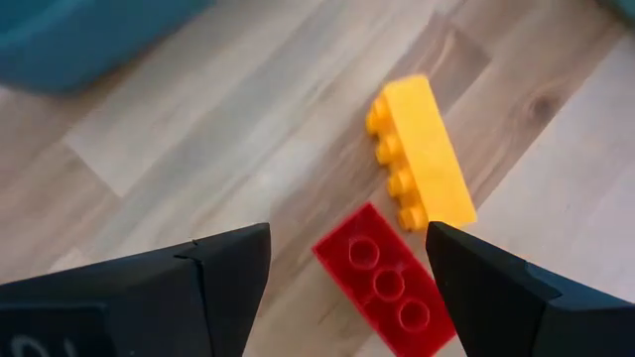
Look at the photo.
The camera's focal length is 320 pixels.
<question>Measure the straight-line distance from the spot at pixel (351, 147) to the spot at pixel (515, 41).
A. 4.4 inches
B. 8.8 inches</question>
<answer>A. 4.4 inches</answer>
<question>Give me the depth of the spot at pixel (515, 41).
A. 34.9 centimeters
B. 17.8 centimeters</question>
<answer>B. 17.8 centimeters</answer>
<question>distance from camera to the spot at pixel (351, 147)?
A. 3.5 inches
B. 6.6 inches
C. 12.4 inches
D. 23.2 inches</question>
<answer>B. 6.6 inches</answer>
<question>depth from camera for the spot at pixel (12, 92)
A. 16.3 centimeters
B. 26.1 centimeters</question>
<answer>A. 16.3 centimeters</answer>
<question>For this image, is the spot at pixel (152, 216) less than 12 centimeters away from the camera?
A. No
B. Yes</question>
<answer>A. No</answer>
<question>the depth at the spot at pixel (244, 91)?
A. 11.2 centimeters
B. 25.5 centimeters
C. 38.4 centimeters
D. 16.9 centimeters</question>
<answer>D. 16.9 centimeters</answer>
